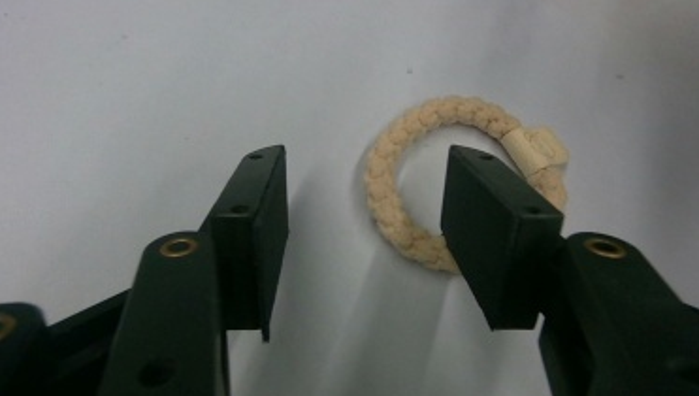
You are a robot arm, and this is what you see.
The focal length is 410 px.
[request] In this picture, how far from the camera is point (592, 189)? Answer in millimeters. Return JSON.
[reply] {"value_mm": 125}
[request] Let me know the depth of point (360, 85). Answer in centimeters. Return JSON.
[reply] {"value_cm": 13.5}
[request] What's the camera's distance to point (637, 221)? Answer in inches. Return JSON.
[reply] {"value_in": 4.8}
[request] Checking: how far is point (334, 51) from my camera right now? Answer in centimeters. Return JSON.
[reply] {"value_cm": 14.0}
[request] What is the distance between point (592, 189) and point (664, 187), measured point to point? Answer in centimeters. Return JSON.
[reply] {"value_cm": 2.4}
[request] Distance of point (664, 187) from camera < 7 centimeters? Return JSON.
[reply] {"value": false}
